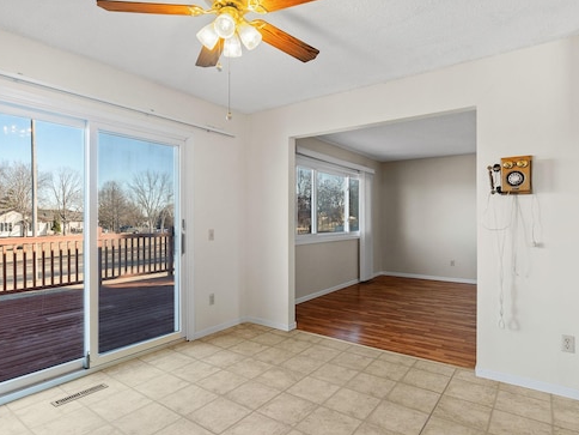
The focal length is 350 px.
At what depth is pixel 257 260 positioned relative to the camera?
4.12 m

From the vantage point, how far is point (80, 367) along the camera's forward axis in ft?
9.28

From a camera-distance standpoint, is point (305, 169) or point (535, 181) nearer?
point (535, 181)

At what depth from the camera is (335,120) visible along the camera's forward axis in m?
3.53

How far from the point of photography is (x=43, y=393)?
2.50 metres

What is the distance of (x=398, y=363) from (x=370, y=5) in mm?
2692

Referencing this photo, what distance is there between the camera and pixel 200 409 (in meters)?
2.29

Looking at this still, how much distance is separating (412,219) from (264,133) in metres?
4.29

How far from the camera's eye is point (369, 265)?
267 inches

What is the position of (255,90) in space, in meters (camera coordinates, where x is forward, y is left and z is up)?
(3.39, 0.33, 1.23)

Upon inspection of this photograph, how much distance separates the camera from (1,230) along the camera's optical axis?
2.47 meters

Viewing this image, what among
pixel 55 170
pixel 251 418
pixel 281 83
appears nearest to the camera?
pixel 251 418

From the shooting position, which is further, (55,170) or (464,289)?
(464,289)

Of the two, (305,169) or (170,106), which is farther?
(305,169)

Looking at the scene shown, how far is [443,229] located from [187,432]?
19.8 feet

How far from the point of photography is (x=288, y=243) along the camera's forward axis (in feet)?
12.8

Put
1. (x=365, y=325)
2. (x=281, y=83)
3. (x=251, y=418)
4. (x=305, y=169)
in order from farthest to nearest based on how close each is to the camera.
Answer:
1. (x=305, y=169)
2. (x=365, y=325)
3. (x=281, y=83)
4. (x=251, y=418)

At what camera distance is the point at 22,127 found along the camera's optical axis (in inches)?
99.4

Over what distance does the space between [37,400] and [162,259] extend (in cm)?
141

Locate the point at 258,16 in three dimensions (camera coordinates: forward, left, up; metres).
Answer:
(2.16, 0.19, 1.25)

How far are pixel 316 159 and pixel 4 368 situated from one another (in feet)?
13.8

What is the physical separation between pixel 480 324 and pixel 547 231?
85 centimetres

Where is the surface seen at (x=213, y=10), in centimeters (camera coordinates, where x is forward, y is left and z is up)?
(174, 38, 103)
